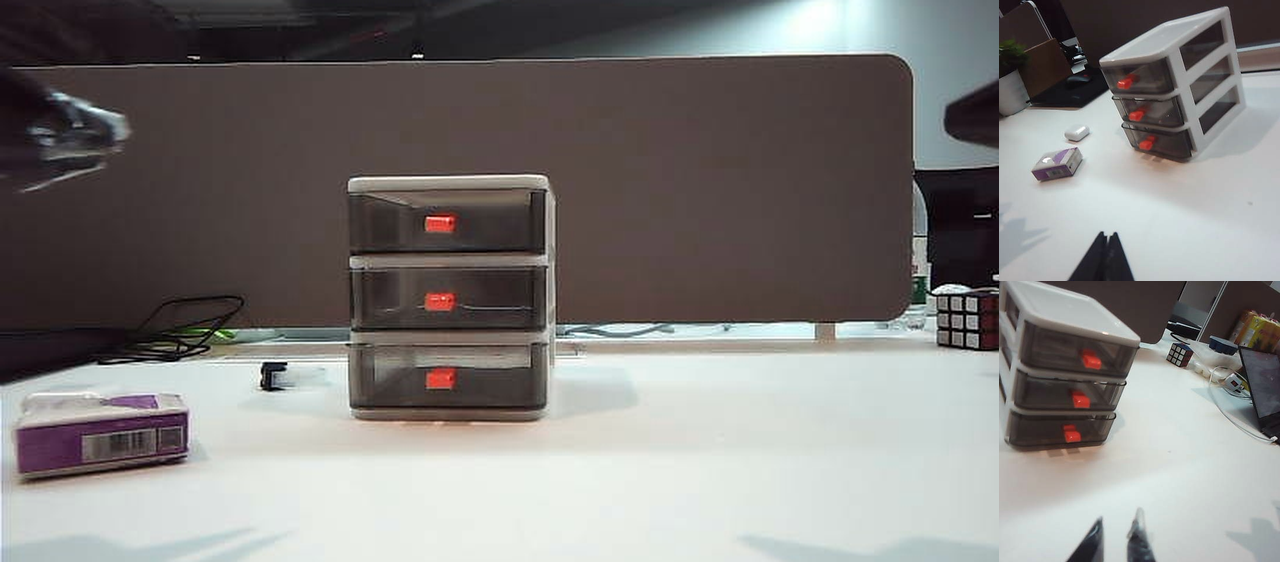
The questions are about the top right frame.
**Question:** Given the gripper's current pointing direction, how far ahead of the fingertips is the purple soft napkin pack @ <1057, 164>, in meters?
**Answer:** 0.304m in the pointing direction.

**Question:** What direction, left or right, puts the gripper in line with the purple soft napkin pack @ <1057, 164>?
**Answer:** Left, as far as I can tell.

